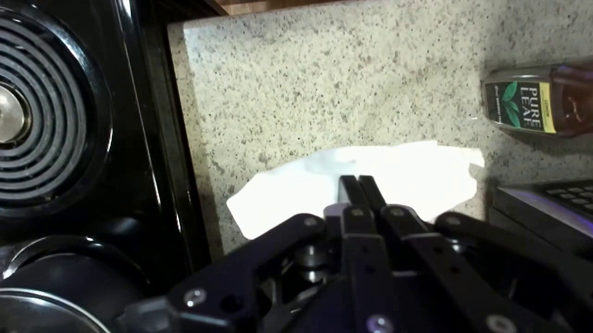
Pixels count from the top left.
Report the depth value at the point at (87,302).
30.8 centimetres
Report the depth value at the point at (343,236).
10.7 centimetres
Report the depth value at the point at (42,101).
34.3 centimetres
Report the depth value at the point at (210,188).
43.3 centimetres
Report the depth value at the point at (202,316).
8.1 centimetres
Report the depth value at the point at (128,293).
35.1 centimetres
